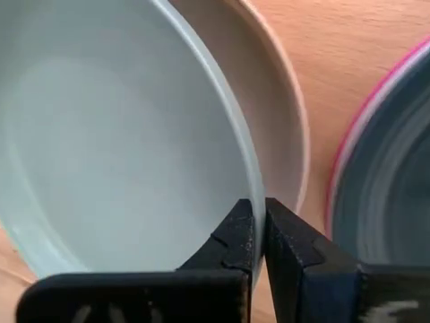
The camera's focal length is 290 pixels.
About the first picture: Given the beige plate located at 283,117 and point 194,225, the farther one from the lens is the beige plate located at 283,117.
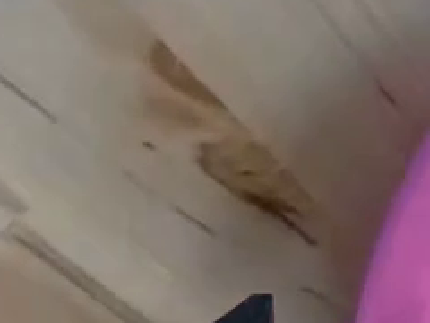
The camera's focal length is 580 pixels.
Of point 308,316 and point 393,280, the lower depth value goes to point 393,280.
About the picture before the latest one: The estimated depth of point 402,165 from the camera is 143 mm.
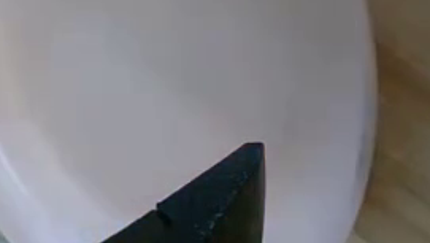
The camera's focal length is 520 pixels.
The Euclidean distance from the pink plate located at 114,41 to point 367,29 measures 101 mm.
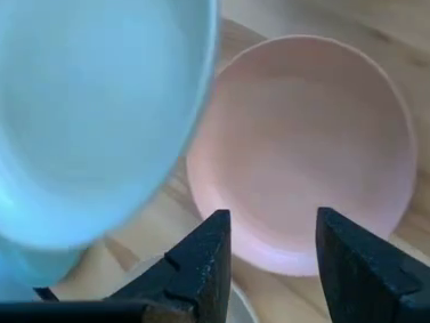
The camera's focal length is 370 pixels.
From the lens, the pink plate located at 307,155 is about 320 mm away.
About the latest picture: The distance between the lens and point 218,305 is 77 mm.
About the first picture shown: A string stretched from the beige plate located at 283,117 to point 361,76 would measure 45 mm.
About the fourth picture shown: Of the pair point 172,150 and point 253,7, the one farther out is point 253,7.
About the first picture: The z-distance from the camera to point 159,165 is 137 mm.
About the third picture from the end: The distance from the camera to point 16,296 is 136 mm.
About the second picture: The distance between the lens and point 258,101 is 115 mm.
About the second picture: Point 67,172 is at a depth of 125 mm.
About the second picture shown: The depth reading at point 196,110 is 117 mm.
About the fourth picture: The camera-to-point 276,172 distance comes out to 335 mm.
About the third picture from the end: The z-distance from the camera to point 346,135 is 114 mm.
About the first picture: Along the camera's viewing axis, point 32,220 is 180 mm out.
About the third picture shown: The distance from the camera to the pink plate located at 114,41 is 195 mm.
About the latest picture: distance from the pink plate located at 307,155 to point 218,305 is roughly 259 mm
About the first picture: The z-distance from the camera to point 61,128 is 158 mm.
